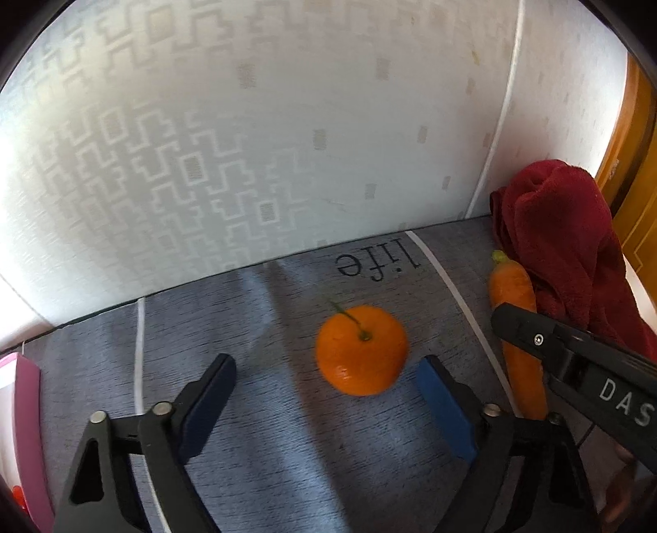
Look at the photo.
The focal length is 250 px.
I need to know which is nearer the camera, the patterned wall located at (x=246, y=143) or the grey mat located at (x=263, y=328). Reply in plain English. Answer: Depth-wise, of the patterned wall located at (x=246, y=143) and the grey mat located at (x=263, y=328), the nearer is the patterned wall.
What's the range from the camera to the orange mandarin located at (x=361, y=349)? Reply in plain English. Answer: The z-distance from the camera to the orange mandarin located at (x=361, y=349) is 0.085 meters.
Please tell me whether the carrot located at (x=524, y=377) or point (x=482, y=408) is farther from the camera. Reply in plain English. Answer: Given the carrot located at (x=524, y=377) and point (x=482, y=408), the farther one from the lens is the carrot located at (x=524, y=377).
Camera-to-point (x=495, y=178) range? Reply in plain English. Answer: The depth of point (x=495, y=178) is 0.151 meters.
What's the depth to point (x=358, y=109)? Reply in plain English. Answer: Measured from the camera, point (x=358, y=109) is 0.094 meters away.
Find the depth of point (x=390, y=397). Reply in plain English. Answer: Point (x=390, y=397) sits 0.099 meters from the camera.
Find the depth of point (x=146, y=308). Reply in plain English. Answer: The distance from the camera to point (x=146, y=308) is 0.128 meters.
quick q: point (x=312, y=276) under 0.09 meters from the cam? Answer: No.
